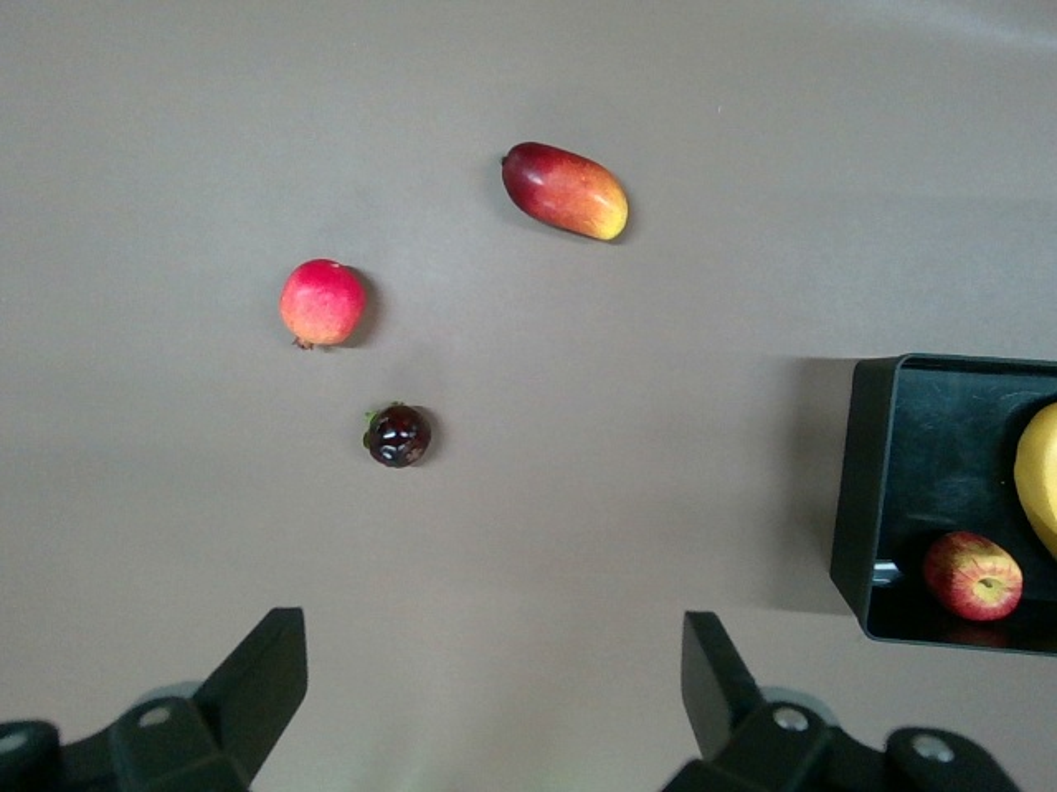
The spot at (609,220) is 0.043m above the table.
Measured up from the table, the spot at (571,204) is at 0.051m.
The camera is 0.627m above the table.
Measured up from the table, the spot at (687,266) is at 0.000m.
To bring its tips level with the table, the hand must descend 0.473m.
